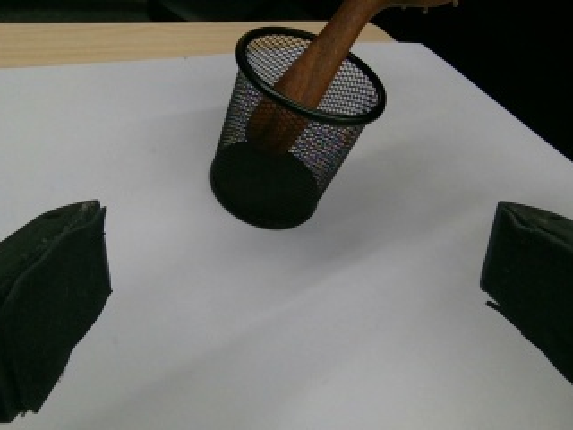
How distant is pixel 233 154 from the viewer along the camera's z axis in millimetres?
237

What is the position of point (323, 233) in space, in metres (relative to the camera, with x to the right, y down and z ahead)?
(0.026, 0.013, 0.280)

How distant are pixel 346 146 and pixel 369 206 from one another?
10.2cm

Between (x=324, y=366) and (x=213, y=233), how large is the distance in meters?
0.103

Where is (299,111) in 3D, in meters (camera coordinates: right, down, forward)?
(0.006, -0.051, 0.192)

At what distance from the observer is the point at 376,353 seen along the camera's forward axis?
233mm

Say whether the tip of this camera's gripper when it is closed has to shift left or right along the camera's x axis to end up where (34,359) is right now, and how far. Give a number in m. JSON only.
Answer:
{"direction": "left", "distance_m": 0.046}

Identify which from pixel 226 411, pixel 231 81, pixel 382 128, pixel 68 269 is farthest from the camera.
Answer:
pixel 382 128

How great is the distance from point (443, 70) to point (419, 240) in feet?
1.126

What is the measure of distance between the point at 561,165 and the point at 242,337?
47.0 centimetres

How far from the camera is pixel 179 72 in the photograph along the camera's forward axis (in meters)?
0.345

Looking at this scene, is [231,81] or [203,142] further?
[231,81]

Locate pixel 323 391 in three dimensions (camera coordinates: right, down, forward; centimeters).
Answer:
(1.9, 9.4, 20.7)

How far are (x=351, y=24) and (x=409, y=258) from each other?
16.8 centimetres

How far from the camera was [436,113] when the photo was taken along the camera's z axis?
1.503ft

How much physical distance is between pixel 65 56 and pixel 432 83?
42.4cm

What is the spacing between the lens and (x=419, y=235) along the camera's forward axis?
315 mm

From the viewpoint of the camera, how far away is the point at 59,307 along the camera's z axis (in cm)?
6.8

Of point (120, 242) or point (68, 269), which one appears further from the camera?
point (120, 242)

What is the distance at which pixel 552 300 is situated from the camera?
0.240ft

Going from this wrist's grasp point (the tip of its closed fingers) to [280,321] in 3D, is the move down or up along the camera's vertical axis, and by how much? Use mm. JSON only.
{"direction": "down", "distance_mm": 54}

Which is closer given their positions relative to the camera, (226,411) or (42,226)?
(42,226)

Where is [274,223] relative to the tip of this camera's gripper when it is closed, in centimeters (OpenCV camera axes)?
(-1.3, -0.2, 15.0)

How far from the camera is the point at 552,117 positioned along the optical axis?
58.0cm

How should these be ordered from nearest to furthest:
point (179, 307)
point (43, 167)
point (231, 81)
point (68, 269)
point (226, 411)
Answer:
point (68, 269) → point (226, 411) → point (179, 307) → point (43, 167) → point (231, 81)

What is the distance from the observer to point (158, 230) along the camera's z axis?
9.24 inches

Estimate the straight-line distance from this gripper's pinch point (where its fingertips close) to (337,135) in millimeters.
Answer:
110
